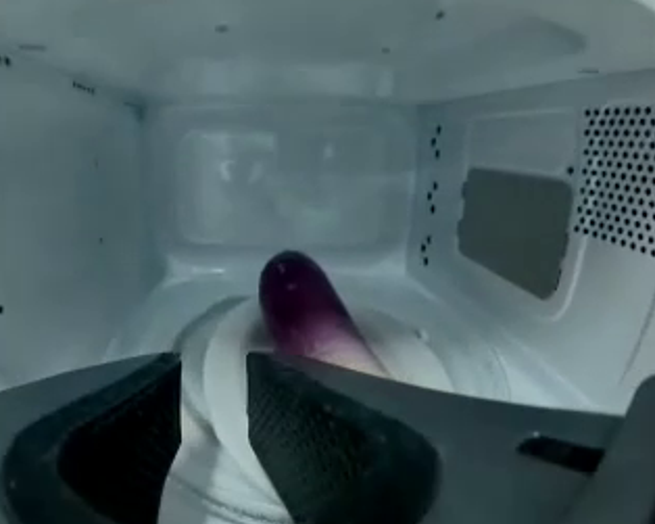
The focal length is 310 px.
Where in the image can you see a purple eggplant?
[301, 305]

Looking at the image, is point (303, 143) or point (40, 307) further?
point (303, 143)

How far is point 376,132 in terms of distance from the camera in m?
0.312

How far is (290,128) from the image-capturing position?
291 millimetres

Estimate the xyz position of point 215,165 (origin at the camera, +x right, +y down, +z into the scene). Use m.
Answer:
(-0.106, -0.094, 0.286)

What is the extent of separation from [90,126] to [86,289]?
124 millimetres

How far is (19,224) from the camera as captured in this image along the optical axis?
0.113 metres

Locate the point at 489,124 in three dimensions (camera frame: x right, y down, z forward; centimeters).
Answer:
(13.3, -10.0, 24.0)

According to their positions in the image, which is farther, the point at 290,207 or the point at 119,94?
the point at 290,207

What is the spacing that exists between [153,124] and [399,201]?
0.868 feet

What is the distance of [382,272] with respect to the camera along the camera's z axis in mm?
345

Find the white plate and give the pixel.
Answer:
(399,349)

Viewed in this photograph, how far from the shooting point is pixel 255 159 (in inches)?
11.57

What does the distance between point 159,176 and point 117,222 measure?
0.073 meters

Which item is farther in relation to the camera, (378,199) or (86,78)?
(378,199)

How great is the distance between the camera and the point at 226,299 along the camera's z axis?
0.284 m

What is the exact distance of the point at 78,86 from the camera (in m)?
0.146

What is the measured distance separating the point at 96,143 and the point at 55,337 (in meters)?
0.147

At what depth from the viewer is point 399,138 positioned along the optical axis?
1.047ft
